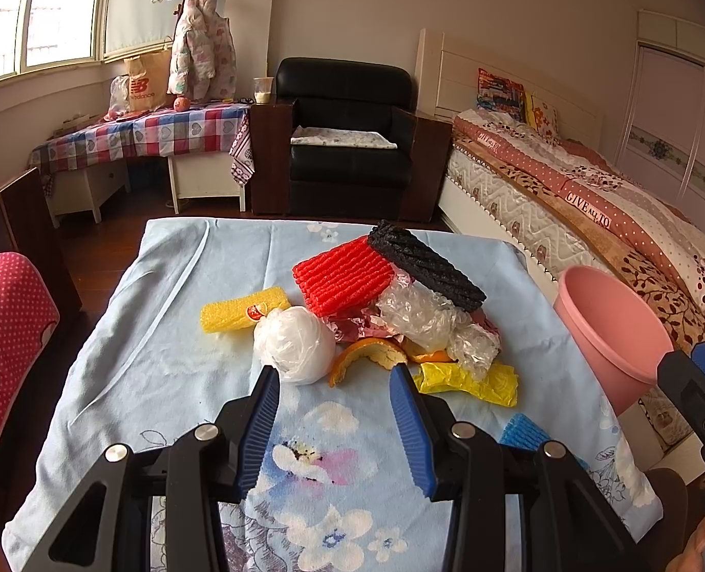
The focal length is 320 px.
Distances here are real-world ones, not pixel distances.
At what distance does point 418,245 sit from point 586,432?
0.789 feet

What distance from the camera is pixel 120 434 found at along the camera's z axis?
0.167 meters

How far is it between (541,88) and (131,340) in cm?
261.1

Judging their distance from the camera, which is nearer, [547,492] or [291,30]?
[547,492]

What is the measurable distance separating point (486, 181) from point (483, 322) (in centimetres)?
106.0

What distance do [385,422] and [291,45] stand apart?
207.7 centimetres

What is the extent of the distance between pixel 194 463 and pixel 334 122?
1.806 m

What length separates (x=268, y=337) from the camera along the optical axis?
21.7 centimetres

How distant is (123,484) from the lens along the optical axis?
0.047 meters

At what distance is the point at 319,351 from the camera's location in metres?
0.212

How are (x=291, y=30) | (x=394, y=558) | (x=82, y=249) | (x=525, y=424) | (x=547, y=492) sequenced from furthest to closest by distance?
1. (x=291, y=30)
2. (x=82, y=249)
3. (x=525, y=424)
4. (x=394, y=558)
5. (x=547, y=492)

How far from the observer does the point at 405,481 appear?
181mm

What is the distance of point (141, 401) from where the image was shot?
195mm

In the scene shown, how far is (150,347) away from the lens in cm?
23.7

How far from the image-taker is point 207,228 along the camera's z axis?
0.378 metres

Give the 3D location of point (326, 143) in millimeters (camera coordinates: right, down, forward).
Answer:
(-107, -631, 1289)

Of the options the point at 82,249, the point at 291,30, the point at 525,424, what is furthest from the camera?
the point at 291,30

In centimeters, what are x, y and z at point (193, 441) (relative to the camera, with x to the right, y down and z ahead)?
(-4.1, 4.0, 6.7)

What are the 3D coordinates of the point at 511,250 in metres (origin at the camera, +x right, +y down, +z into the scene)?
(0.242, -0.055, 0.435)

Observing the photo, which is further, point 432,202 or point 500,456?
point 432,202

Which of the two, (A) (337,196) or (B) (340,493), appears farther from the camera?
(A) (337,196)

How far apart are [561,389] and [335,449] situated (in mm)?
229

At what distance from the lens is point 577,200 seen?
73.7 centimetres
